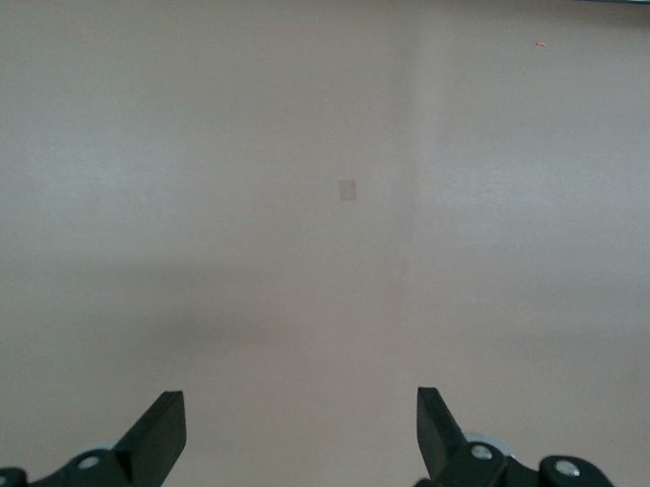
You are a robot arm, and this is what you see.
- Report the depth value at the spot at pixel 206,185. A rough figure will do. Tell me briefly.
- Estimated at 56 cm.
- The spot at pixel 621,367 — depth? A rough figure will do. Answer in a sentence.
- Its depth is about 58 cm.
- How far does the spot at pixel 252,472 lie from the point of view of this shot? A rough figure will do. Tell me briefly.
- 60 cm from the camera.
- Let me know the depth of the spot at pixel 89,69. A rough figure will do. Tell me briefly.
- 55 cm from the camera.
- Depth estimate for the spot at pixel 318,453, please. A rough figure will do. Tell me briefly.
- Roughly 59 cm from the viewpoint.
